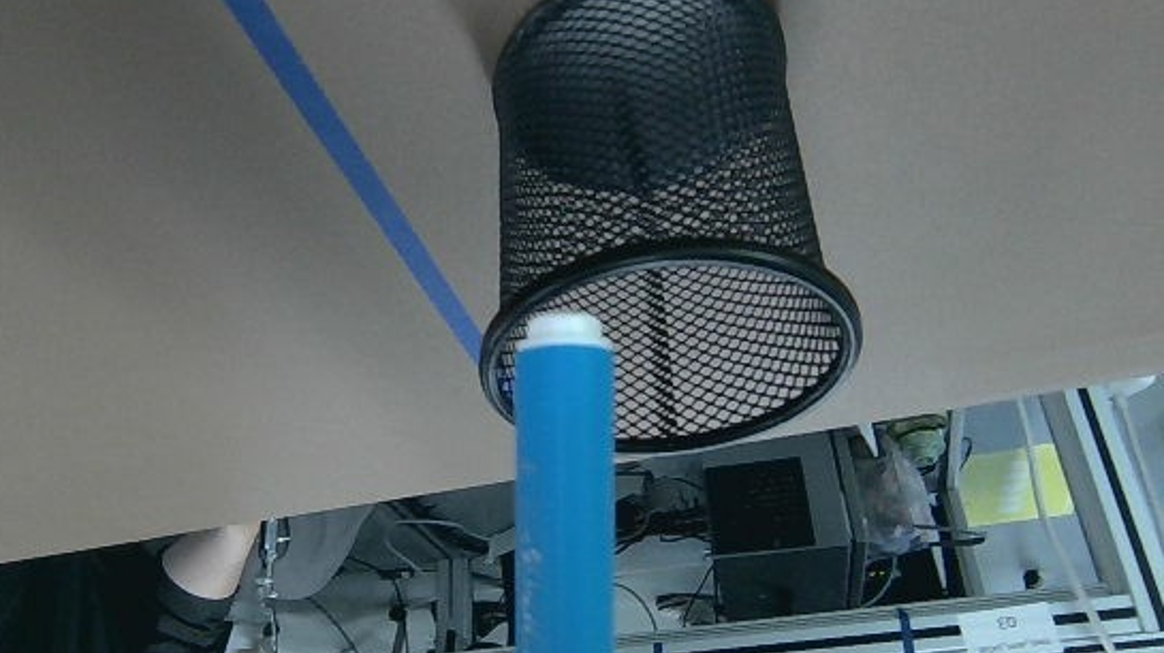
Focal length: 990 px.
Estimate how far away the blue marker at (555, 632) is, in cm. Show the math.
Physical span ~ 1.4 cm
Edges: (517, 632), (614, 632)
Span in pixels = 614 - 517 = 97 px
Distance = focal length * physical span / span in pixels = 990 * 1.4 / 97 = 14.3 cm
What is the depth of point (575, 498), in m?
0.14
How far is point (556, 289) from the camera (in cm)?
21.8
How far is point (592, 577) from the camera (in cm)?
13.9
